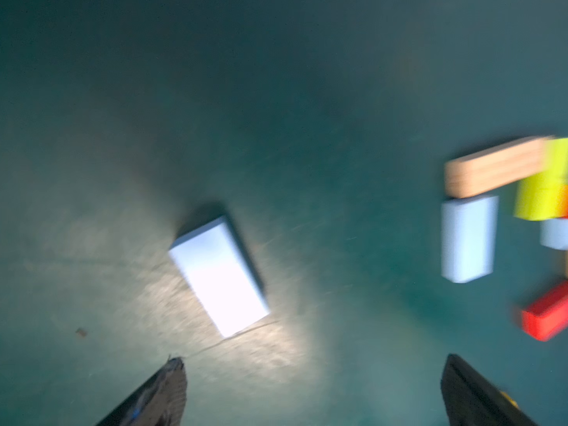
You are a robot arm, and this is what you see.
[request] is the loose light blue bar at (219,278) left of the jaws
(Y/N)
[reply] Y.
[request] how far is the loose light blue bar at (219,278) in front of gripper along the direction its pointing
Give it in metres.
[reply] 0.048
